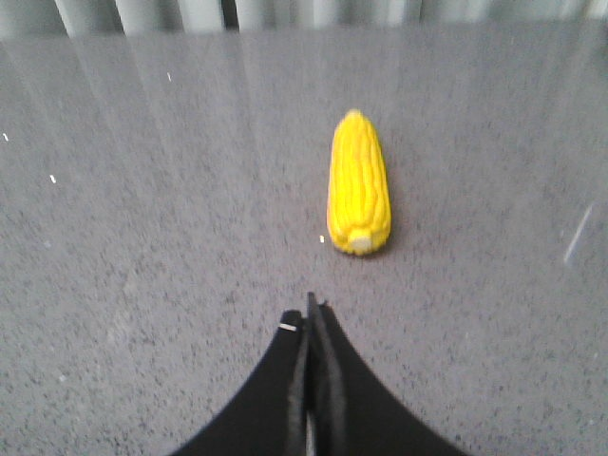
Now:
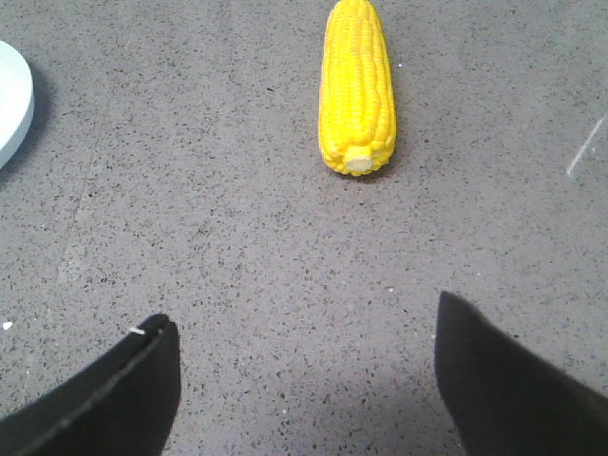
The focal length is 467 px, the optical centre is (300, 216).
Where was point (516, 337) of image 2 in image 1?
[501, 389]
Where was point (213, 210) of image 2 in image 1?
[238, 282]
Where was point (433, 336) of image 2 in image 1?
[429, 388]
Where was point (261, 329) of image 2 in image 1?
hidden
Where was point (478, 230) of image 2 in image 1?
[465, 299]
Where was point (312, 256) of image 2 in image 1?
hidden
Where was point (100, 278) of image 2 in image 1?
[142, 339]
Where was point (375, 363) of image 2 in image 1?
hidden
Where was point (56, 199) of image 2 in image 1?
[107, 274]
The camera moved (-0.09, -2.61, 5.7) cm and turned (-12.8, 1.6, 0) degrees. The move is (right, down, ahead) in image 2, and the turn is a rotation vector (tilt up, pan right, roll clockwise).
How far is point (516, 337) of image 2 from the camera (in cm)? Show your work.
Same point in image 1: (501, 389)
Lens distortion: small
Corrected for the turn = (501, 389) rotated by (12.8, -1.6, 0) degrees = (475, 276)
Shift in y = 276 − 337 = -61 px
Pixels from centre = 276 − 216 = 60 px
Depth = (focal length × move down − pixels from centre × move ahead) / shift = (467 × (-2.61) − 60 × 5.7) / (-61) = (-1218.87 − 342) / (-61) = -1560.87 / (-61) = 25.6 cm
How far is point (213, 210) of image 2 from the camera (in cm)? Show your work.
Same point in image 1: (238, 282)
Lens distortion: small
Corrected for the turn = (238, 282) rotated by (12.8, -1.6, 0) degrees = (225, 177)
Shift in y = 177 − 210 = -33 px
Pixels from centre = 177 − 216 = -39 px
Depth = (focal length × move down − pixels from centre × move ahead) / shift = (467 × (-2.61) − (-39) × 5.7) / (-33) = (-1218.87 − (-222.3)) / (-33) = -996.57 / (-33) = 30.2 cm
